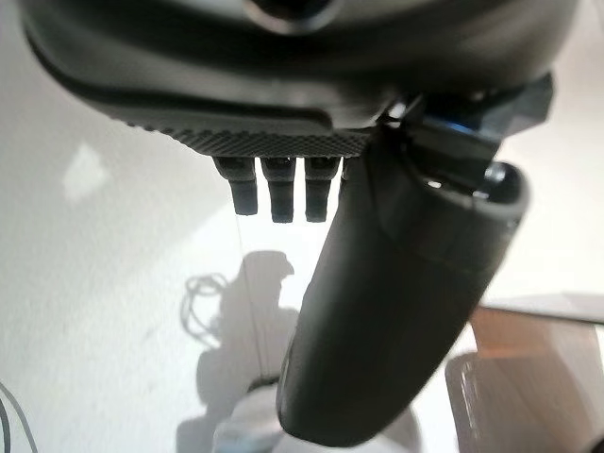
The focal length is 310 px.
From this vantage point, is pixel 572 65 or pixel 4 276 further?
pixel 572 65

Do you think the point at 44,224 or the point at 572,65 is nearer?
the point at 44,224

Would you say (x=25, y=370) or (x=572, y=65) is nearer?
(x=25, y=370)

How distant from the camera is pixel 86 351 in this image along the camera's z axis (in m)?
0.529

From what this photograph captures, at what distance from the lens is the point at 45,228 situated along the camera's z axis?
1.886 feet

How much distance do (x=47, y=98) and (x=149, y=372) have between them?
62.3 centimetres

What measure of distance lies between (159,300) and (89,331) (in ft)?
0.416

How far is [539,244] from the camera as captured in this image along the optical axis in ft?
2.122

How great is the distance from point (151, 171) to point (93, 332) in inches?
12.59

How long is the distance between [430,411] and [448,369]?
0.080 metres

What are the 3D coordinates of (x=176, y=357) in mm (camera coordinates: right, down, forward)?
(-235, 237, 538)

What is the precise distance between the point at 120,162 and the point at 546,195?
36.65 inches

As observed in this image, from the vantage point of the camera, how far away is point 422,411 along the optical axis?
542 mm

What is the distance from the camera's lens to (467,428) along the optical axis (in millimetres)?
541

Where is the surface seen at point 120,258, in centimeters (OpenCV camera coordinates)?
(-35.6, 6.6, 57.4)

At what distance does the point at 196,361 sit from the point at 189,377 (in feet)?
0.087

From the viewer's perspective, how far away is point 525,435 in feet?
1.774

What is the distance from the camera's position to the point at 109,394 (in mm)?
519

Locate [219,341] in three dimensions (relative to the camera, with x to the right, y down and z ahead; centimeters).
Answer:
(-16.2, 21.4, 55.0)

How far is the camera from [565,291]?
619mm

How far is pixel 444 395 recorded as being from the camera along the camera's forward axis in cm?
55.3
